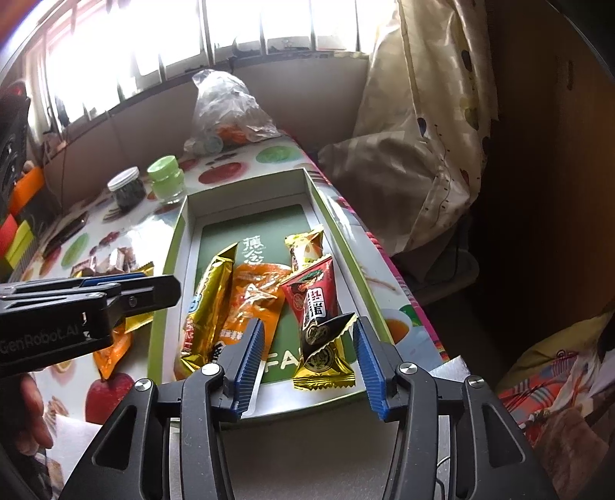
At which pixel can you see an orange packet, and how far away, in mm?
[253,300], 174 mm

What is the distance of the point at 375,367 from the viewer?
0.080m

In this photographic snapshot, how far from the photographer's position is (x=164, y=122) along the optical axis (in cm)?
47.5

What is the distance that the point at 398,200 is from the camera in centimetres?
51.2

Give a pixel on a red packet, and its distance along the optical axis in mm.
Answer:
(315, 300), 127 mm

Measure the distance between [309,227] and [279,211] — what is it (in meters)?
0.047

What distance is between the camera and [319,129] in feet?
2.004

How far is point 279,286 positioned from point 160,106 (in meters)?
0.632

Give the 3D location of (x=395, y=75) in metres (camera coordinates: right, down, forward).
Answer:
(0.242, -0.504, 0.461)

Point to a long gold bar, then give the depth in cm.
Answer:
(211, 303), 16.3 cm

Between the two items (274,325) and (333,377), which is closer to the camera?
(333,377)

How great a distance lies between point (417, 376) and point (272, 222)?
0.214 metres

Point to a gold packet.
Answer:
(325, 365)

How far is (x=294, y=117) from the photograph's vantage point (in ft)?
1.882

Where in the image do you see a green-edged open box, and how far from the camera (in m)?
(246, 189), 0.267 m

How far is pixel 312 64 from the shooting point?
48.1 cm

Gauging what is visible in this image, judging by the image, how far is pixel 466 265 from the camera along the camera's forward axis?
567 millimetres

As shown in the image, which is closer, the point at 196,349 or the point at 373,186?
the point at 196,349

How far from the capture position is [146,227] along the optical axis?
0.942ft

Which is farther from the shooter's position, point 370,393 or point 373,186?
point 373,186

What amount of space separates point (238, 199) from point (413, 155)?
42.9 cm

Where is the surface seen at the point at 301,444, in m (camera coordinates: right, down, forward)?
(-0.003, 0.106, 0.107)
